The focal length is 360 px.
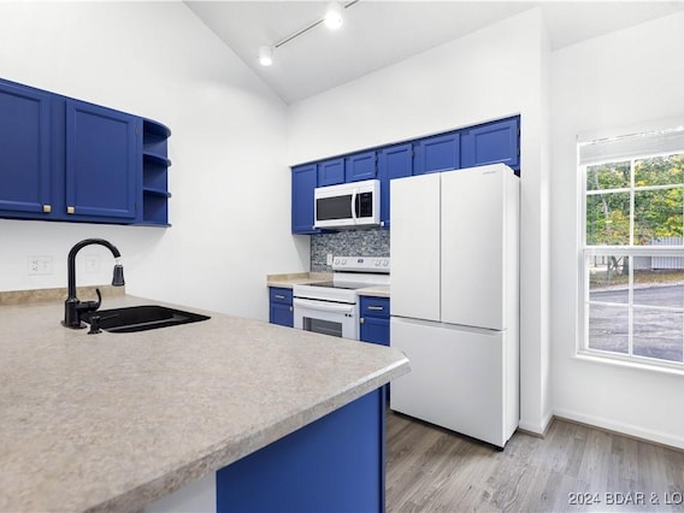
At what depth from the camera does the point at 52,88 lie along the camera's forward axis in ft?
8.18

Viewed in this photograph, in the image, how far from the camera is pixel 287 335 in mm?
1259

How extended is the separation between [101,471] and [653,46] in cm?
345

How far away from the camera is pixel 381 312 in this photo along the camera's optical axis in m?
2.93

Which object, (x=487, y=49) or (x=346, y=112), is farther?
(x=346, y=112)

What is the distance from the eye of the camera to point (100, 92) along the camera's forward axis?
8.85 feet

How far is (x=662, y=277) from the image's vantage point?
2.37 meters

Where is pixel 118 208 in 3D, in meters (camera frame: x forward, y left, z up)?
(2.49, 1.50, 0.32)

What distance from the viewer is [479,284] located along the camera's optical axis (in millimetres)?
2305

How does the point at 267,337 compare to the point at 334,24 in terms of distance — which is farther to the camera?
the point at 334,24

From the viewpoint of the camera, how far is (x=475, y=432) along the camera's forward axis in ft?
7.59

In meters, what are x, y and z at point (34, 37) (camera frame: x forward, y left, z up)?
(2.41, 1.99, 1.41)

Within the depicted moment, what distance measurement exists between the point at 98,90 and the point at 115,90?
11 centimetres

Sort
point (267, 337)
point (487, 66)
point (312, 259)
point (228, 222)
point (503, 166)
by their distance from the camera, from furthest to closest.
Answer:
point (312, 259), point (228, 222), point (487, 66), point (503, 166), point (267, 337)

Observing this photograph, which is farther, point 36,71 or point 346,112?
point 346,112

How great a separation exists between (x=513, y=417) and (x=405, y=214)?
1584 mm

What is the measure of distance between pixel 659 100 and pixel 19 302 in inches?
170

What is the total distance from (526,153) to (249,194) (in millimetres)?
2559

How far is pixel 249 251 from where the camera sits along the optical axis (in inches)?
147

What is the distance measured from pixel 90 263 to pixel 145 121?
3.57 feet

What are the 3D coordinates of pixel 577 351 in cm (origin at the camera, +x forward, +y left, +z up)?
(265, -178, -71)

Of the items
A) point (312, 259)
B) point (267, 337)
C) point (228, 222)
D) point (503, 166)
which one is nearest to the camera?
point (267, 337)

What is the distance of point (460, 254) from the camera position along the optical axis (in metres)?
2.38
